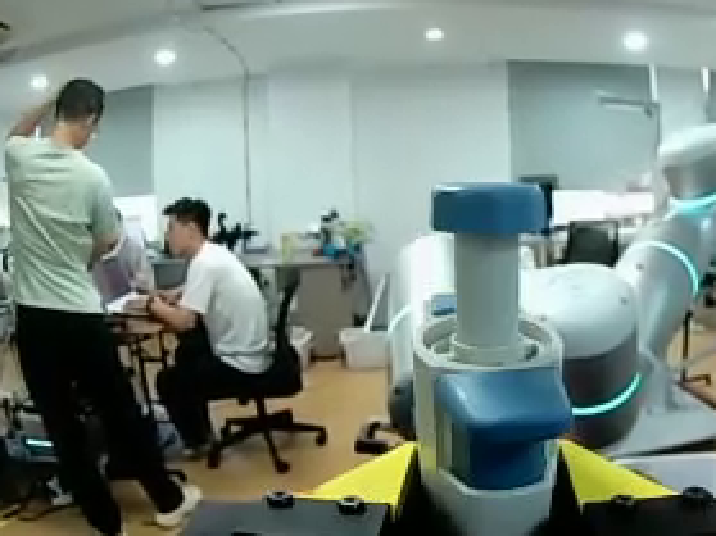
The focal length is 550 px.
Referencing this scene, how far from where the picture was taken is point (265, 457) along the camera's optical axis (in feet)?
8.228

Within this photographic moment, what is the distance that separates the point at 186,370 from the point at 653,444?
2.067 meters

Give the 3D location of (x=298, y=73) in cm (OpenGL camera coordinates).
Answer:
(-63.7, 188.9, -511.9)

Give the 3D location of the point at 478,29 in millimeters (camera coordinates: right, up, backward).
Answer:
(924, 1959, -4081)

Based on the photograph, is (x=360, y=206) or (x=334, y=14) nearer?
(x=334, y=14)

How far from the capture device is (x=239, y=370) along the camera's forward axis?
2387 millimetres

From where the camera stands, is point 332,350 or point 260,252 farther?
point 260,252

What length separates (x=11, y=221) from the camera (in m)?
1.602

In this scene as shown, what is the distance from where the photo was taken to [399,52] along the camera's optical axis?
4.809 m

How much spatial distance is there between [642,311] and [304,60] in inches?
193.78

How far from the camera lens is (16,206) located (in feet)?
5.188

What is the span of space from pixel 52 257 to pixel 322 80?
13.045 feet

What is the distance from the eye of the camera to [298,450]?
2.577 meters

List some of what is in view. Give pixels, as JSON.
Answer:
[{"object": "pipette", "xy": [491, 452]}]

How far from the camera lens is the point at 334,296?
159.59 inches

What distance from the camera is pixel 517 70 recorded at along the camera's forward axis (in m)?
5.146

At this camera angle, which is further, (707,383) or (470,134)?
(470,134)

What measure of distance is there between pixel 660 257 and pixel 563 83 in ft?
17.446
